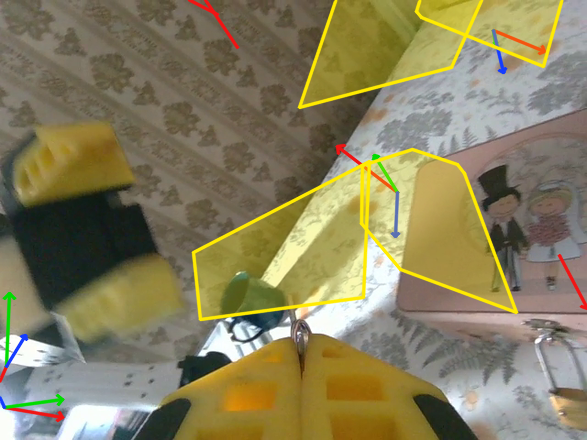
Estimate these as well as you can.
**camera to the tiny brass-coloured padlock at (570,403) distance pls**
26.0 centimeters, roughly.

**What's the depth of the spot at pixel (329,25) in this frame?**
Looks like 74.8 centimeters.

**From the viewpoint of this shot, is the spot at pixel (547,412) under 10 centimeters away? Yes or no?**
No.

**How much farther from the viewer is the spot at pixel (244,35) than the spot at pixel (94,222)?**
My estimate is 48.0 centimeters.

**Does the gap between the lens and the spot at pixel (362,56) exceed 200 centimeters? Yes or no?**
No.

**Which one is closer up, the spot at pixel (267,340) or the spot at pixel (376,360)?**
Closer: the spot at pixel (376,360)

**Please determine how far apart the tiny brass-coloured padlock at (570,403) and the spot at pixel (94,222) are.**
35.1 centimeters

